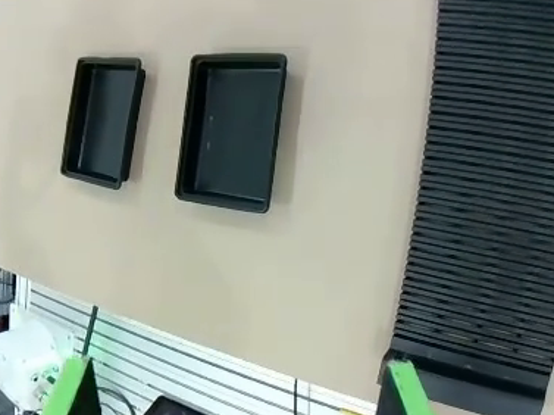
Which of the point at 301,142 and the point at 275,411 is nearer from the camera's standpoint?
the point at 301,142

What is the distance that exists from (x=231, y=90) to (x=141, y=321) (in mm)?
360

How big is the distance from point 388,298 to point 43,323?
0.818 metres

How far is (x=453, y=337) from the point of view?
51.9cm

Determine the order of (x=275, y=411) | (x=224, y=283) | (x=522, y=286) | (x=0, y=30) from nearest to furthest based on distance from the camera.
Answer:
(x=522, y=286) < (x=224, y=283) < (x=275, y=411) < (x=0, y=30)

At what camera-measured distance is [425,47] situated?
0.550 m

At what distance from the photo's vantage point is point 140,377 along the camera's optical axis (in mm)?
931

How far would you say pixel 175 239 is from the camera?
71.4 centimetres

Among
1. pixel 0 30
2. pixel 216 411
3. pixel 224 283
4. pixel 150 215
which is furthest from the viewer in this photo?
pixel 0 30

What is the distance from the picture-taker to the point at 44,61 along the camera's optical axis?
33.49 inches

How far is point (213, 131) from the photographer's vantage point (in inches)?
26.78

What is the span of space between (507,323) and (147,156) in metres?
0.523

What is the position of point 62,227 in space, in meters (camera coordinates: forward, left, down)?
(0.828, 0.358, 0.032)

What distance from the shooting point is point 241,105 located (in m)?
0.660

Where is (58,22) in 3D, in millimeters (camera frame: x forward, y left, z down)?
(836, 382, -332)

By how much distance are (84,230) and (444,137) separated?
1.865 feet

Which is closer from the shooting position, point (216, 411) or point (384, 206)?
point (384, 206)

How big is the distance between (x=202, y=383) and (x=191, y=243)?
30.1 cm

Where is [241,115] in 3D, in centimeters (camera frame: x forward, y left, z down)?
(66.0, 4.4, -11.7)

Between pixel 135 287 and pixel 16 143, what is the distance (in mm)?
392

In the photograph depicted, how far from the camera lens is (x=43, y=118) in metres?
0.852

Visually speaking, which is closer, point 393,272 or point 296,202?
point 393,272

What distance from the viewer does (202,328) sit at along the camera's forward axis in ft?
2.278
